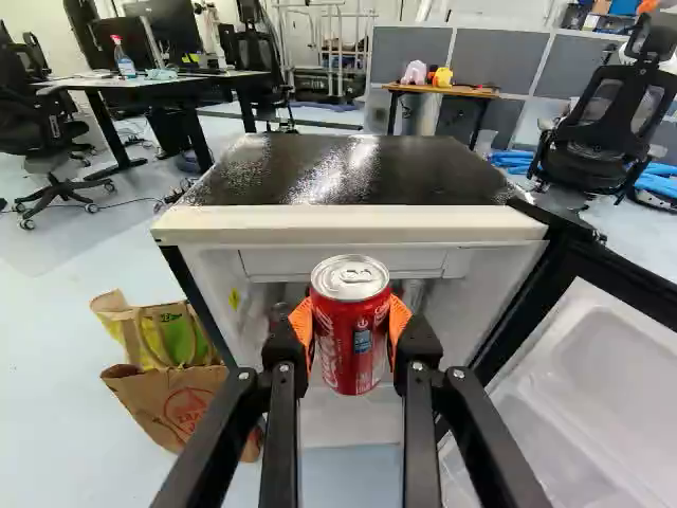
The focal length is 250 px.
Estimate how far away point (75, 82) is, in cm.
159.5
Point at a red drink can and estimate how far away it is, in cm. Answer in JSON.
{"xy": [350, 345], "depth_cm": 17.6}
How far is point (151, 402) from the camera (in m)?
0.644
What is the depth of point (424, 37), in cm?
242.3
